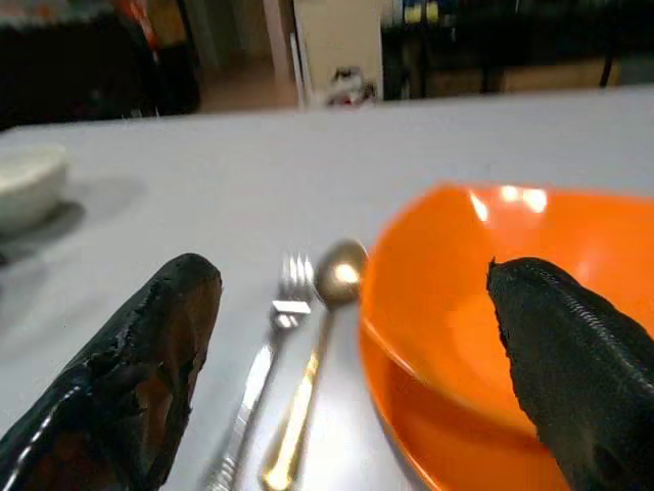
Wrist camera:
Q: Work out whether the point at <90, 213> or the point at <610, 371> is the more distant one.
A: The point at <90, 213>
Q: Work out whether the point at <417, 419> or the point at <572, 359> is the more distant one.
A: The point at <417, 419>
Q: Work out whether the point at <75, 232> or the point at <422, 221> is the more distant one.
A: The point at <75, 232>
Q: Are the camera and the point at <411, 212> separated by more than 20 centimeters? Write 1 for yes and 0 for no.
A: 1
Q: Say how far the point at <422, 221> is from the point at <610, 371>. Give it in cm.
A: About 19.6 centimeters
